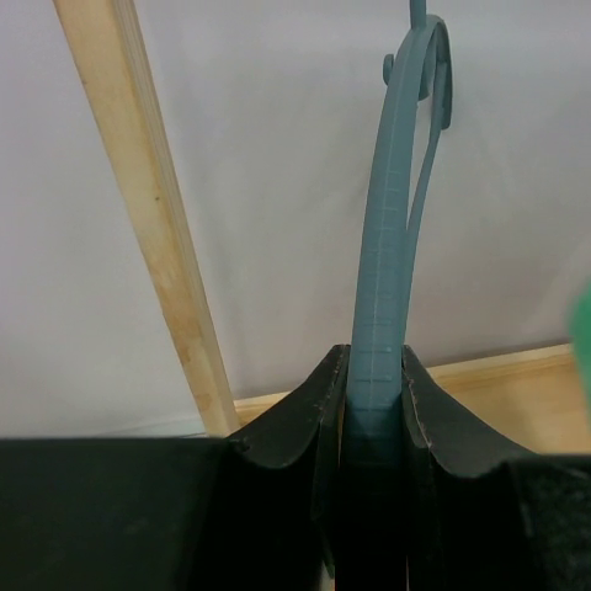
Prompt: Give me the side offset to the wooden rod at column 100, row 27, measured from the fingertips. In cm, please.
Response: 9.0 left

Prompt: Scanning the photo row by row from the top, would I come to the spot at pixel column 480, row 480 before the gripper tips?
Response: no

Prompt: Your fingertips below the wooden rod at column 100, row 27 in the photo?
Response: yes

